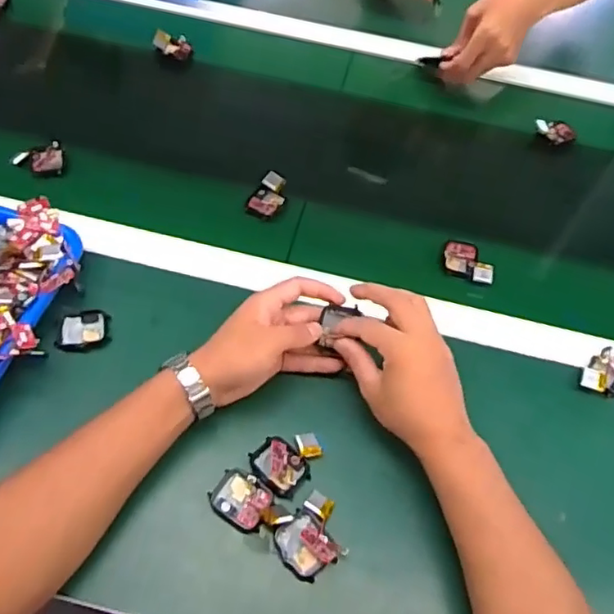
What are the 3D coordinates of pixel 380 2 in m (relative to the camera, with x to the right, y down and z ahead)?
(0.111, -0.462, 0.879)

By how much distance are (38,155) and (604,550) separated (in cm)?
67.9

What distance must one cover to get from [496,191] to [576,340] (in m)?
0.314

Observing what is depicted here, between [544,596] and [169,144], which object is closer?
[544,596]

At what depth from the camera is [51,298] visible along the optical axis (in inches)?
20.34

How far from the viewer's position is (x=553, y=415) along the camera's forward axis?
0.544 metres

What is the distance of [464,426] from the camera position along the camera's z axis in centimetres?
44.6

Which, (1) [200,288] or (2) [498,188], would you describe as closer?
(1) [200,288]

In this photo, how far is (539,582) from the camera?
38.0 centimetres

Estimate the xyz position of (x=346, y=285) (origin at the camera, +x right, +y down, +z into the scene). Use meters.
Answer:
(0.035, -0.019, 0.515)

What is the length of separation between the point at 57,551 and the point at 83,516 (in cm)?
2.7

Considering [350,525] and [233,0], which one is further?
[233,0]

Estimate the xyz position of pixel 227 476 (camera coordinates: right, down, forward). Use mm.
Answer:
(-63, 136, 465)

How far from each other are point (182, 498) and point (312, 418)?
0.411 feet

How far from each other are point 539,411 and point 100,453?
1.283 ft

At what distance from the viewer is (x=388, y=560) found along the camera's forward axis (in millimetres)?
449

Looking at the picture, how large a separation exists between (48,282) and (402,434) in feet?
1.097

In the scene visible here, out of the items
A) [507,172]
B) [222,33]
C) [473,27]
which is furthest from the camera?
[222,33]

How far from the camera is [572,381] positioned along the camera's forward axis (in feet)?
1.772

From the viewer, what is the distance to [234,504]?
0.454 meters

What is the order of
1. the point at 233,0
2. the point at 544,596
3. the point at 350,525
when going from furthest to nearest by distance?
the point at 233,0 > the point at 350,525 > the point at 544,596

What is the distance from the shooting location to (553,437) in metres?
0.542

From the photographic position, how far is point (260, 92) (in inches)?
31.20
